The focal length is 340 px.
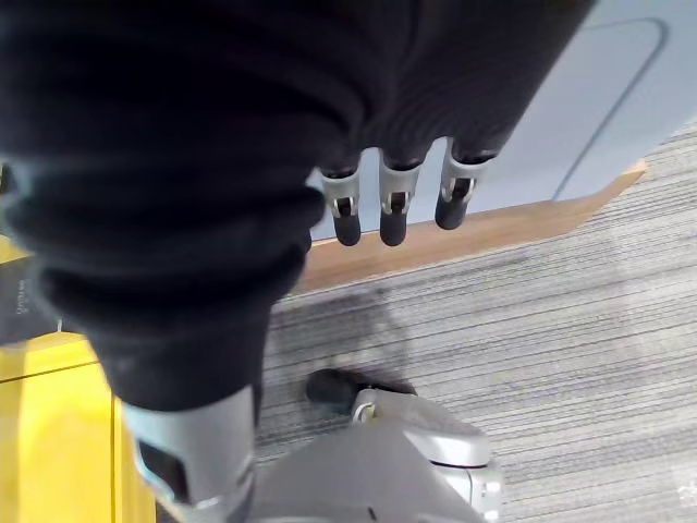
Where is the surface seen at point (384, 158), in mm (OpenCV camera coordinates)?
(20, -45, 130)

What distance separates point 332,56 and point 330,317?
50.6 cm

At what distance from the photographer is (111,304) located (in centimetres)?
5.7

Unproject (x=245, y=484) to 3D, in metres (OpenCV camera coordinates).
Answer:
(-0.024, 0.057, 0.095)

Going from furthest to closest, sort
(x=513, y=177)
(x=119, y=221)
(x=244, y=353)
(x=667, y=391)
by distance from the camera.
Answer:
(x=667, y=391) → (x=513, y=177) → (x=244, y=353) → (x=119, y=221)

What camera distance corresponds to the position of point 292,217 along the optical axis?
7.2 centimetres

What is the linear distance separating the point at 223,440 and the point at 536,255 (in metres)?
0.57

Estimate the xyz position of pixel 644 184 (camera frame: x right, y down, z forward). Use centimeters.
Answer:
(47.5, -14.2, 52.1)

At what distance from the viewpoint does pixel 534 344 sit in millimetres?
503

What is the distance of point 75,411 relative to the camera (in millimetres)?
391

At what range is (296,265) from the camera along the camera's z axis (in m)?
0.08

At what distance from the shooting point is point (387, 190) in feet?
0.62

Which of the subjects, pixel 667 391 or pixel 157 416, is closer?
pixel 157 416

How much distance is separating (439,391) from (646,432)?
276 mm

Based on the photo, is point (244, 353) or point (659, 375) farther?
point (659, 375)

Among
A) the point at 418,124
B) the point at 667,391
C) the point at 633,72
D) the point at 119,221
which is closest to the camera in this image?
the point at 119,221

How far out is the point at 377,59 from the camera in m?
0.07

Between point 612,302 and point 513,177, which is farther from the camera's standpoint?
point 612,302

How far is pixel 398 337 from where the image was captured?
20.96 inches

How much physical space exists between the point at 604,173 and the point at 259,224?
39.7 cm

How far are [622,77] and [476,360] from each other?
0.39 metres

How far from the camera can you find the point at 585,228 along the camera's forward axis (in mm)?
526

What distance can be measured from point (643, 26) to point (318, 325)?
47.3cm
